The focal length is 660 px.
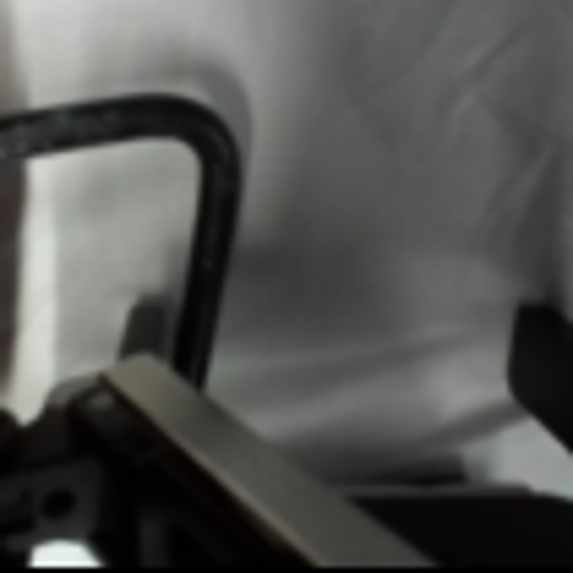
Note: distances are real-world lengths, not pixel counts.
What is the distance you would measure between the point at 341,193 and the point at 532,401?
0.187ft

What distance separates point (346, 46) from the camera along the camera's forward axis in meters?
0.129

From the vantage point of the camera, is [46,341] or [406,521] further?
[46,341]

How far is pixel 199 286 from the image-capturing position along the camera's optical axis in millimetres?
137

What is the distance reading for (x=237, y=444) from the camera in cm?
8.9

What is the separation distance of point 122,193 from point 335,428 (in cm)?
7.6

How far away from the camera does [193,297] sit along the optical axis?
0.138m

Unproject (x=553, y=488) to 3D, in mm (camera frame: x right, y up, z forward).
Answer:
(63, -47, 170)

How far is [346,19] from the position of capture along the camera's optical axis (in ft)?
0.416

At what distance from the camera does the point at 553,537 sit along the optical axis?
0.085 meters

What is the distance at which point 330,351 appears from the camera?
156 millimetres

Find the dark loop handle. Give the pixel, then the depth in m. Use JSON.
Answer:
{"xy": [62, 270], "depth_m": 0.147}

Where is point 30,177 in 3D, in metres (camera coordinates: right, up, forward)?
(-0.056, 0.024, 0.137)

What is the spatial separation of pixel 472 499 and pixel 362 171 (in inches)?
2.82

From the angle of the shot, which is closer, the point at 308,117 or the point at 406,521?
the point at 406,521

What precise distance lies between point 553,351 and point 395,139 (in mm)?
51

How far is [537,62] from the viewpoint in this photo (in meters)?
0.130

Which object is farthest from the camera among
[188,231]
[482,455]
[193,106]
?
[482,455]
